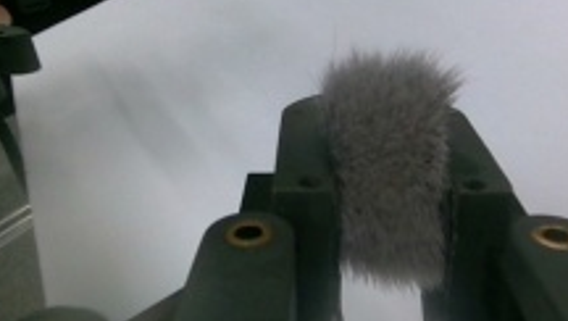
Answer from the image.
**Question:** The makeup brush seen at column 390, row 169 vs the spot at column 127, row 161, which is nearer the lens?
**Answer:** The makeup brush seen at column 390, row 169

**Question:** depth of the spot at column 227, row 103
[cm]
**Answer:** 38.0 cm

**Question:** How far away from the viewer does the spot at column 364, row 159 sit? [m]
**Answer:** 0.084 m

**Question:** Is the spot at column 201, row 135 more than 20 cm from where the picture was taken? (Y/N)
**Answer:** Y

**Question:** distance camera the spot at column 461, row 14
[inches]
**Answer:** 14.3 in

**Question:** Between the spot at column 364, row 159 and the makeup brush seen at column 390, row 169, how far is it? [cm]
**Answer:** 0.4 cm

